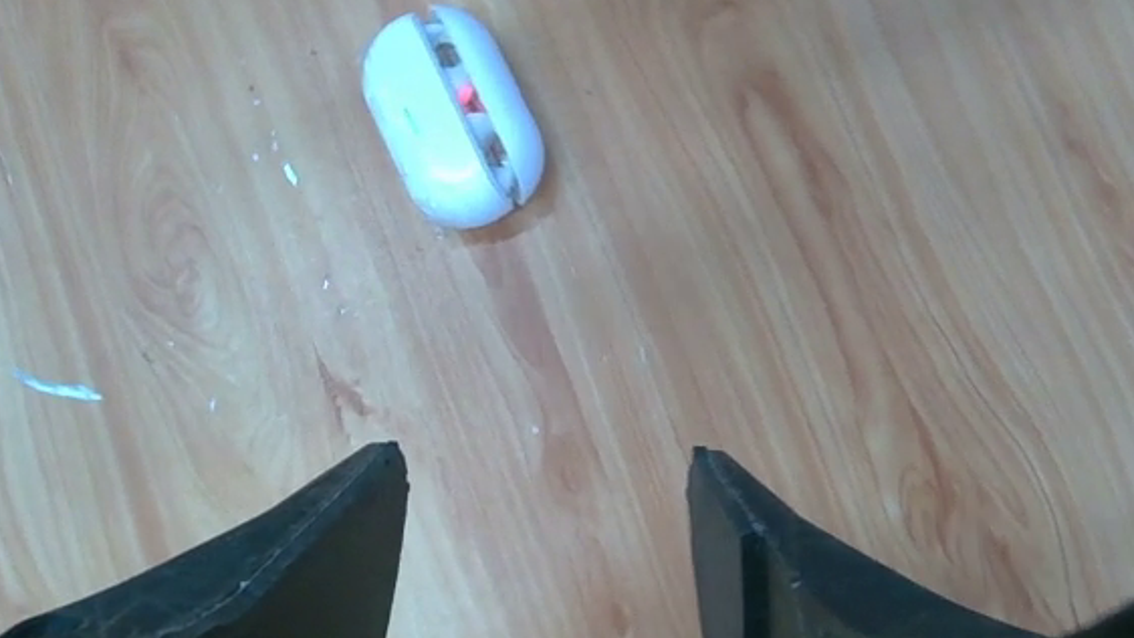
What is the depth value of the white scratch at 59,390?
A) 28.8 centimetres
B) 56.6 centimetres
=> A
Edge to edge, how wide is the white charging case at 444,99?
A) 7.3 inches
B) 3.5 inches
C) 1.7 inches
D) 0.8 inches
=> C
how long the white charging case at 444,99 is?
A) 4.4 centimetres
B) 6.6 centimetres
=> B
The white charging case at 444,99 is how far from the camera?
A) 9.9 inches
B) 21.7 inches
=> A
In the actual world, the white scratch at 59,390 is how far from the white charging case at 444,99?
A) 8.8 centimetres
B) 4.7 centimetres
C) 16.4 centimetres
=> C
